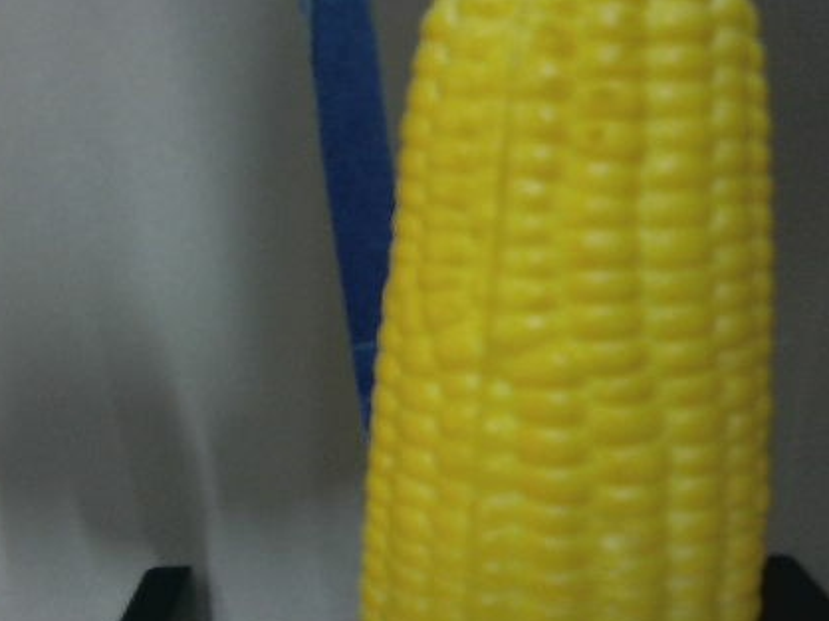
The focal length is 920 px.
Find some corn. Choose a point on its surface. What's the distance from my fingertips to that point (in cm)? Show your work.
Where the fingertips would meet: at (463, 585), depth ~ 16.0 cm
Corn: at (578, 334), depth ~ 9.9 cm
Forward = object depth - fingertip depth = 9.9 - 16.0 = -6.1 cm
Right of the fingertips ~ 0.8 cm
Down from the fingertips ~ -4.9 cm
Straight-line distance = sqrt(forward**2 + right**2 + down**2) = sqrt((-6.1)**2 + 0.8**2 + (-4.9)**2) = 7.9 cm
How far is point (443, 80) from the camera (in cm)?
10.3
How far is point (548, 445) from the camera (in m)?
0.101
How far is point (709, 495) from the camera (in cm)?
10.5
